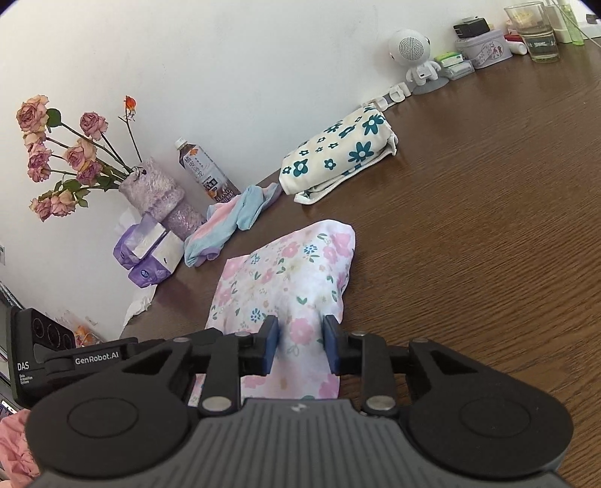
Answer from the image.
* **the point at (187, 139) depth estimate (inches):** 25
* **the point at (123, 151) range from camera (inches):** 25
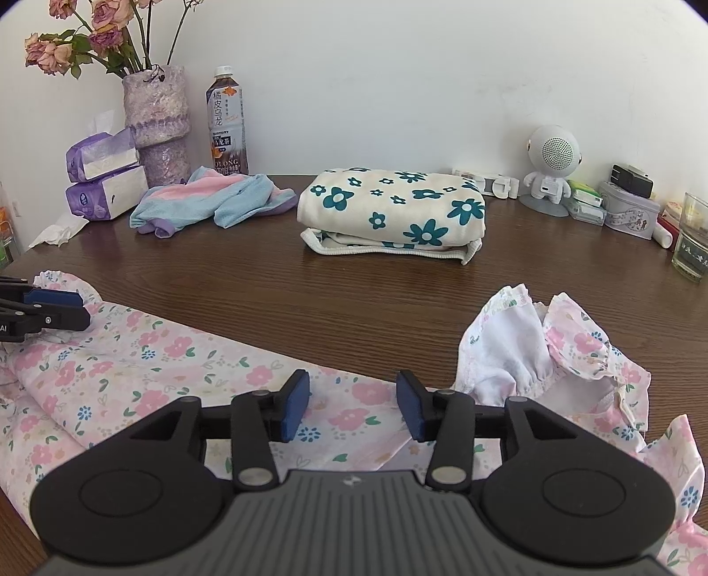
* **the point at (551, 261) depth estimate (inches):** 12
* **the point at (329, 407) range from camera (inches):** 6
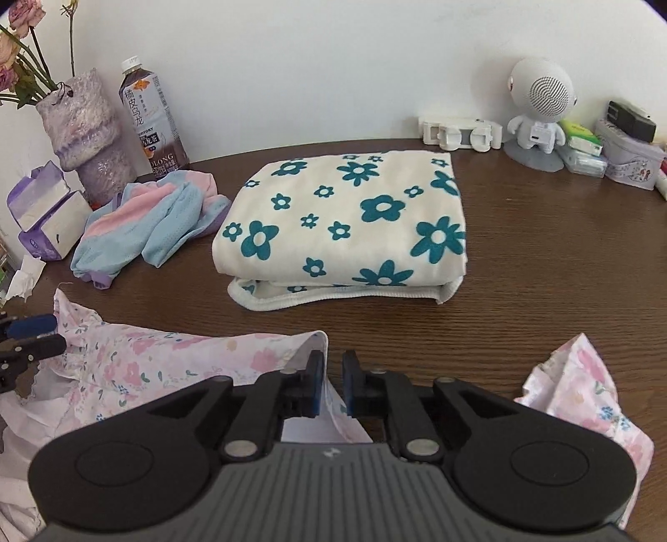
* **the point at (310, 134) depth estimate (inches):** 16
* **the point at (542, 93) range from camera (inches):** 9
